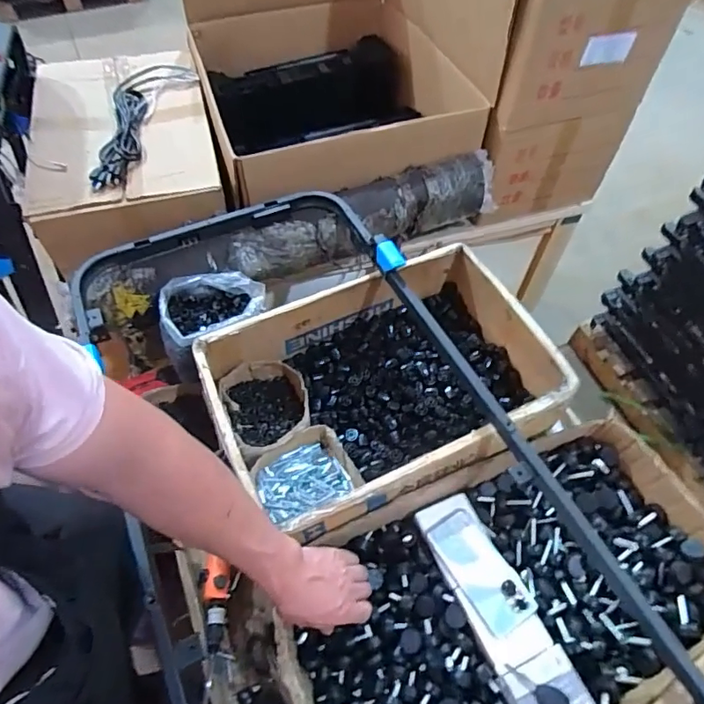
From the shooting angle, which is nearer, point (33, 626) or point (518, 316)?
point (33, 626)

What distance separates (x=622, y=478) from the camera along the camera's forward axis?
78.8 cm

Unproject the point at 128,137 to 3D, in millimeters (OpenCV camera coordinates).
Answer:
(-447, -429, 1012)

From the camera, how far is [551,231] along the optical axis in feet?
4.331

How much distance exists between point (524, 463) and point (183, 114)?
37.50 inches

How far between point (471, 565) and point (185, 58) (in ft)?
3.872

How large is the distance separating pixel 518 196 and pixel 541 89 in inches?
10.18

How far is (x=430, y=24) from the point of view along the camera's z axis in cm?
126.6

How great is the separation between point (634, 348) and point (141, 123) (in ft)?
5.176

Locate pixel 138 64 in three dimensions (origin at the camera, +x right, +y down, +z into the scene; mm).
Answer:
(-485, -653, 1147)

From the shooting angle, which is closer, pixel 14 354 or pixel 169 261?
pixel 14 354

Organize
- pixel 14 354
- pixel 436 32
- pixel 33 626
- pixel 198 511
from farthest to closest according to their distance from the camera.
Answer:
pixel 436 32 → pixel 198 511 → pixel 33 626 → pixel 14 354

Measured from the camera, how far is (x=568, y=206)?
1220 millimetres

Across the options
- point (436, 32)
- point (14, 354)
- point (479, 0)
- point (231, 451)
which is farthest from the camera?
point (436, 32)

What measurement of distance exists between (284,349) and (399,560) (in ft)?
1.304

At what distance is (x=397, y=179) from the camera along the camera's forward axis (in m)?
1.021

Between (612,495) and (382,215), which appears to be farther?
(382,215)

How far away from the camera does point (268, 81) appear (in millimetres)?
1258

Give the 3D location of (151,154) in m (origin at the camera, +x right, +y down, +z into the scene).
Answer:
(-0.409, -0.404, 1.033)

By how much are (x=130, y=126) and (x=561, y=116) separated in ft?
2.900

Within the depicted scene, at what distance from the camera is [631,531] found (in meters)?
0.748

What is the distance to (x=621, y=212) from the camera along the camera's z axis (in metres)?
2.162

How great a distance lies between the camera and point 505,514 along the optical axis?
30.48 inches
